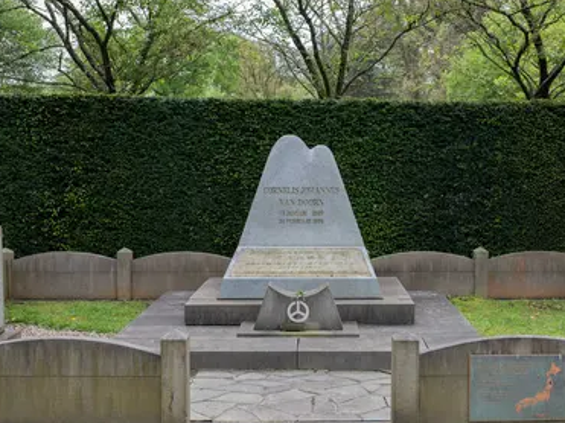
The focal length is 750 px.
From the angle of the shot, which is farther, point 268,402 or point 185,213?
point 185,213

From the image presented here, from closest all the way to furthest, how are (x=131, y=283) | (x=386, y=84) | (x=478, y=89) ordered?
(x=131, y=283) < (x=478, y=89) < (x=386, y=84)

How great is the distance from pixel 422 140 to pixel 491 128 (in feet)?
4.80

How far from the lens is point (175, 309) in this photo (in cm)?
1294

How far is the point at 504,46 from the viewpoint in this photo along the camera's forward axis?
20424 mm

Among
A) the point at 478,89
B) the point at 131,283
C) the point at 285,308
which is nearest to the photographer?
the point at 285,308

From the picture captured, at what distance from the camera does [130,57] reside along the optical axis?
2209 centimetres

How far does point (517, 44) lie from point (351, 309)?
12.2 meters

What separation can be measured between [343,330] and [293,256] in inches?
96.5

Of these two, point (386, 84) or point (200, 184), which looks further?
point (386, 84)

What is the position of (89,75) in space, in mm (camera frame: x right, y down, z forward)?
(-5393, -3813, 21575)

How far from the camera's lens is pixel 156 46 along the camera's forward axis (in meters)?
22.0

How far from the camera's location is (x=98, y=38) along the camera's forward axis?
19.6 metres

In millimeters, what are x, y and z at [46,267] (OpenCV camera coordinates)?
(-4607, 1092, 15100)

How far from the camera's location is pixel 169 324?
11.7 meters

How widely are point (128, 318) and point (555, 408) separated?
819 centimetres

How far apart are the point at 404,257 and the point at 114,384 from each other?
855 centimetres

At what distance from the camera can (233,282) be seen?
483 inches

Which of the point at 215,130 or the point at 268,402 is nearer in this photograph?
the point at 268,402

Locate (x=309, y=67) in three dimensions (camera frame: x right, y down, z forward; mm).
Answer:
(789, -4098, 21492)

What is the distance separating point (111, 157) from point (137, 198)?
3.30 feet

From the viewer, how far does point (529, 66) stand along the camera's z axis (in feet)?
81.0

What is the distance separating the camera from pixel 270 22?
21.2 meters
